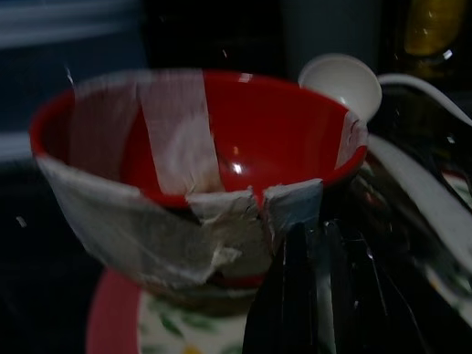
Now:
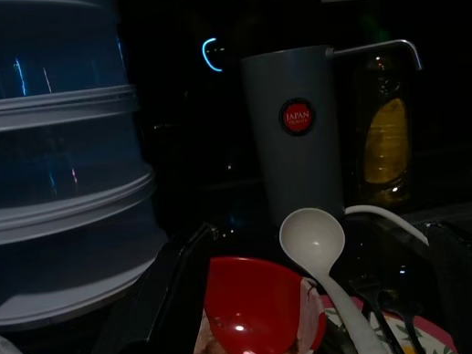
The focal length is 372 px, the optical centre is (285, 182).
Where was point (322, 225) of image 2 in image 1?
[355, 80]
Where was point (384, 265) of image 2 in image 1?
[427, 133]
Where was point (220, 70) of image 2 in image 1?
out of view
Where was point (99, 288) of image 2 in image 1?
hidden
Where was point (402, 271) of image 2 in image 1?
[450, 140]
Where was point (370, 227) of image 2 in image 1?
[407, 98]
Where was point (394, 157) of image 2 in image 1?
[445, 20]
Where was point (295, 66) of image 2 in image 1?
out of view
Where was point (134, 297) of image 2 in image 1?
on the gripper
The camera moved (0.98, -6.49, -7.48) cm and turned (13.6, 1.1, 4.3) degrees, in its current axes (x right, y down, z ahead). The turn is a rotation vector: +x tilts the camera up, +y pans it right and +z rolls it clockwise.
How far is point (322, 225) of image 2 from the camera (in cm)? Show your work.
Same point in image 1: (355, 80)
Lens distortion: small
Without the rotation = (355, 80) rotated by (-13.6, -1.1, -4.3) degrees = (341, 166)
Parallax in y = 166 − 225 = -59 px
Pixels from centre = 166 − 182 = -16 px
Depth = (focal length × move down − pixels from centre × move ahead) / parallax = (372 × (-6.49) − (-16) × (-7.48)) / (-59) = (-2414.28 − 119.68) / (-59) = -2533.96 / (-59) = 42.9 cm
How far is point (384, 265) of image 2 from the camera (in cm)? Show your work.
Same point in image 1: (427, 133)
Lens distortion: small
Without the rotation = (427, 133) rotated by (-13.6, -1.1, -4.3) degrees = (417, 212)
Parallax in y = 212 − 265 = -53 px
Pixels from centre = 212 − 182 = 30 px
Depth = (focal length × move down − pixels from centre × move ahead) / parallax = (372 × (-6.49) − 30 × (-7.48)) / (-53) = (-2414.28 − (-224.4)) / (-53) = -2189.88 / (-53) = 41.3 cm
